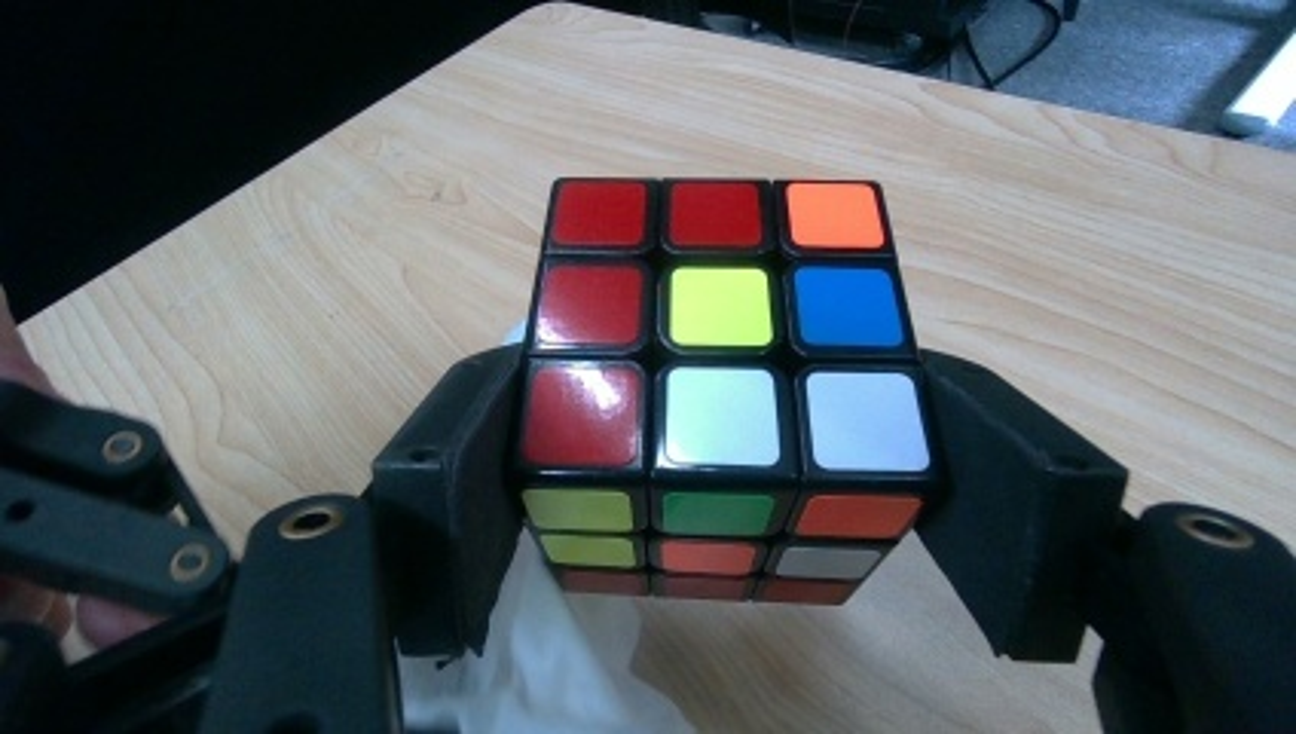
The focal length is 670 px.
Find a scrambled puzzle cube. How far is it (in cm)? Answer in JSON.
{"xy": [719, 368], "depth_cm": 8.0}
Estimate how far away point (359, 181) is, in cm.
39.2
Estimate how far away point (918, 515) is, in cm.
8.0
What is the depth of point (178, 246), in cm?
38.9
